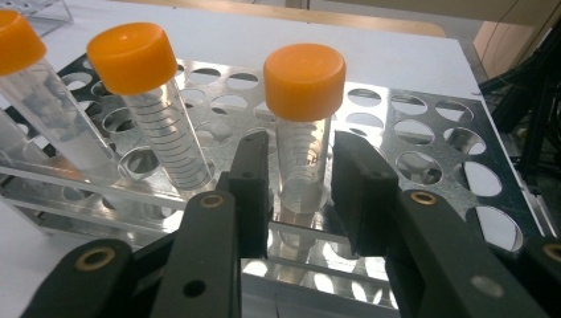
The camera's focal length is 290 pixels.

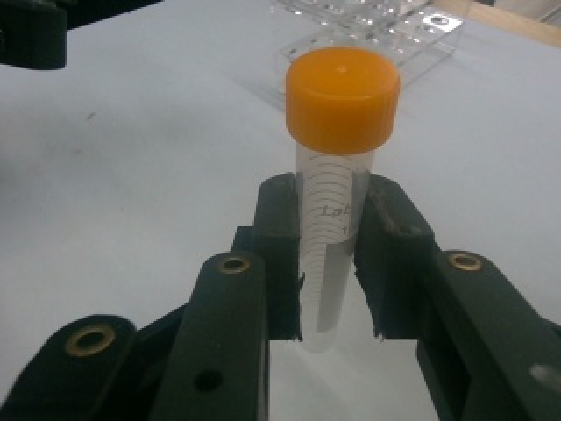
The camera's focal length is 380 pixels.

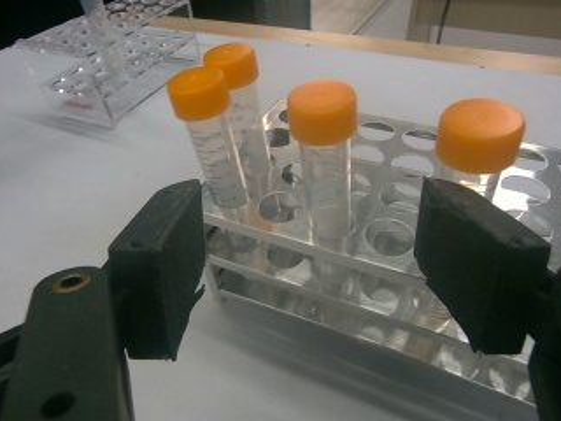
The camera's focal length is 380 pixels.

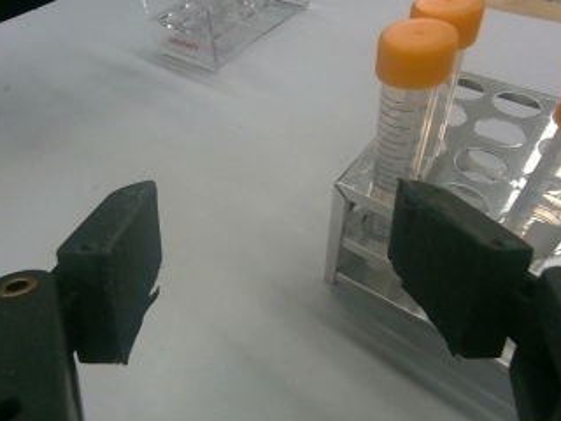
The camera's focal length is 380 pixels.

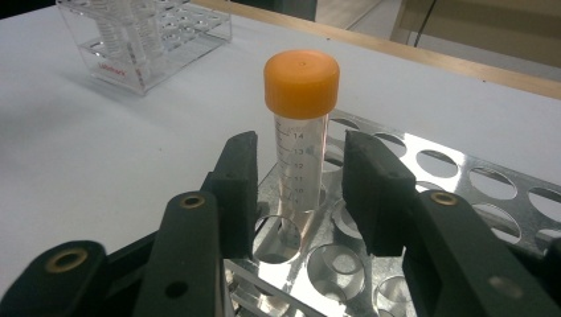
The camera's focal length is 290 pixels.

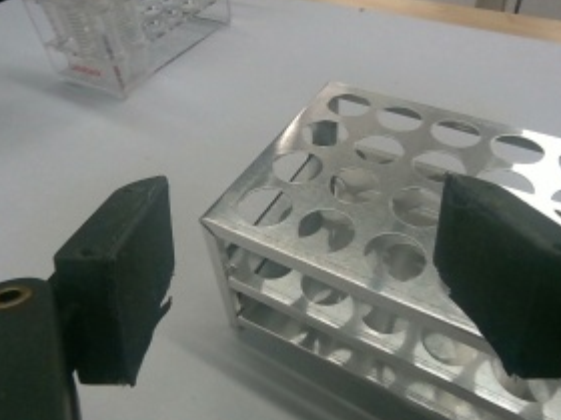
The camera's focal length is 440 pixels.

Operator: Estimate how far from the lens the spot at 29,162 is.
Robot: 29.5 centimetres
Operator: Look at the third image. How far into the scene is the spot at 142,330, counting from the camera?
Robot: 7.4 centimetres
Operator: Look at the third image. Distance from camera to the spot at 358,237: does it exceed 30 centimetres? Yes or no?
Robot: no
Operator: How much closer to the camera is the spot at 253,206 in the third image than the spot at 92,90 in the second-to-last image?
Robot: 12.2 centimetres
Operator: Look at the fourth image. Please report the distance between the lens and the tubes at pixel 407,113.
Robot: 11.9 centimetres
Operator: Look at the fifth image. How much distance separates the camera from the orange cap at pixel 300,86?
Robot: 7.3 centimetres
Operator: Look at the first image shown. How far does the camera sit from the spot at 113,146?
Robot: 12.8 centimetres
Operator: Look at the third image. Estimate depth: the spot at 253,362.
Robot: 19.1 centimetres
